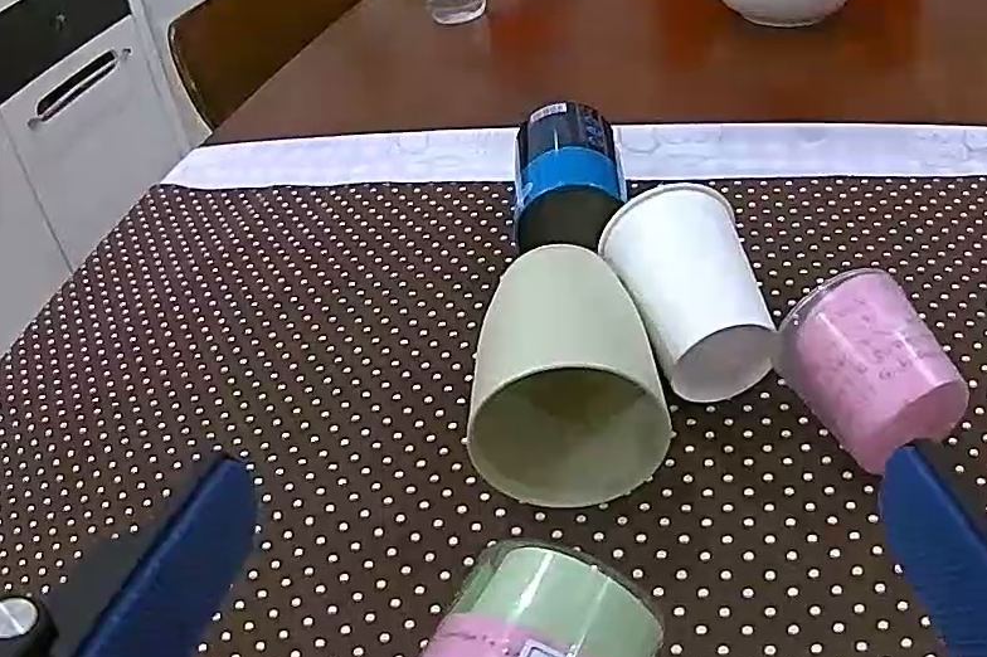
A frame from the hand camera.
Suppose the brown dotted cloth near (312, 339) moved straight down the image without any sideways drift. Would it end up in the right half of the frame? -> no
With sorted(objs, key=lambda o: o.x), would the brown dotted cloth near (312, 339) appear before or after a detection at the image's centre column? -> before
